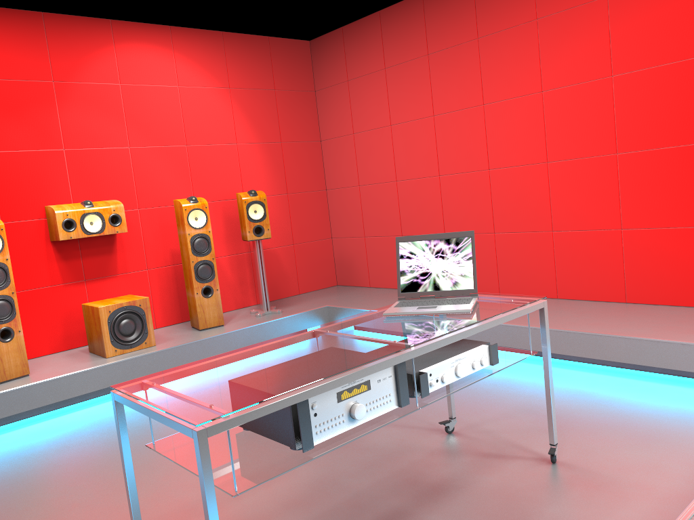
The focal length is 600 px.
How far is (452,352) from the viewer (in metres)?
2.18

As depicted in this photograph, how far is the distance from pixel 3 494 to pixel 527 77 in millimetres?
4056

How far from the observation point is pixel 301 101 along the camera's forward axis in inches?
235

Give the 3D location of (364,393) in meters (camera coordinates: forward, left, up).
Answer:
(1.81, -0.05, -0.40)

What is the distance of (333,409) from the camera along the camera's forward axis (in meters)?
1.73

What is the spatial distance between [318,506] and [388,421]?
0.71m

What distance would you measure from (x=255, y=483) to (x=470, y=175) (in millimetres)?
3736

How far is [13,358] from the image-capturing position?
3803 mm

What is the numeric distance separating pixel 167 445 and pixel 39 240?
10.4ft

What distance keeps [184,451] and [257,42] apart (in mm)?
4655

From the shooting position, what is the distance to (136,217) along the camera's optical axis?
4878 millimetres

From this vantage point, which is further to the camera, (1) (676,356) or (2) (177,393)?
(1) (676,356)

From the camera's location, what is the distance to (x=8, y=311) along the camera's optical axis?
3781 mm

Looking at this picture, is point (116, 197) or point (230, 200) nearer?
point (116, 197)

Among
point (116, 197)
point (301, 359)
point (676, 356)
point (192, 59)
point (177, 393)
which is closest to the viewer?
point (177, 393)

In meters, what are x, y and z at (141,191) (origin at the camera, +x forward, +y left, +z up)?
(4.90, 1.68, 0.56)

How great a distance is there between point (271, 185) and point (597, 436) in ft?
12.7

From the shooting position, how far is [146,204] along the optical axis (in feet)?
16.2

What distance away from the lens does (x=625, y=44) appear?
380 cm

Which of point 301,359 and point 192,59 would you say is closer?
point 301,359

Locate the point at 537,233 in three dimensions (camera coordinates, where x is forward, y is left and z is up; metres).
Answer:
(4.46, -1.42, 0.19)

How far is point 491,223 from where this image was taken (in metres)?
4.75

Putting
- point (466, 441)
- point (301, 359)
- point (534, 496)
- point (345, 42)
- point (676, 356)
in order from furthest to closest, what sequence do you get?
point (345, 42) > point (676, 356) > point (466, 441) > point (534, 496) > point (301, 359)
